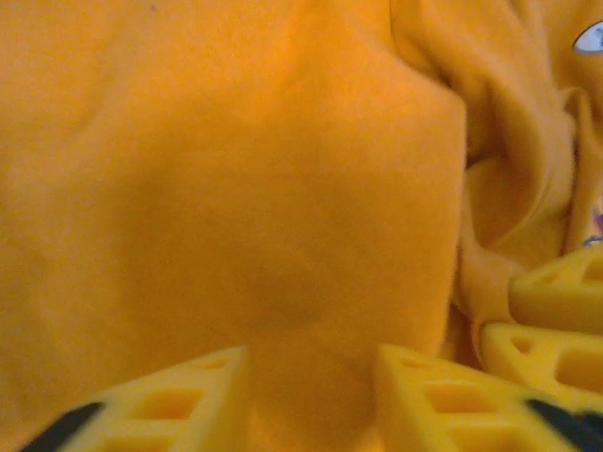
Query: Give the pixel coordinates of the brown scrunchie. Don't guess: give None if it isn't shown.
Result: None
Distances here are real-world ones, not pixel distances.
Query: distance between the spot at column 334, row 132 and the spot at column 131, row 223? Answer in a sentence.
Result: The distance from the spot at column 334, row 132 to the spot at column 131, row 223 is 0.06 m.
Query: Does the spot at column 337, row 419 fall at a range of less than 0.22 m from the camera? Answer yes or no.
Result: yes
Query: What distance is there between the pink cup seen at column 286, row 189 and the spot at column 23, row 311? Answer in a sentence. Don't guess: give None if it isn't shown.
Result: None
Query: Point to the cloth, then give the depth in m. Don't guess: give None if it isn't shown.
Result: column 236, row 169, 0.11 m
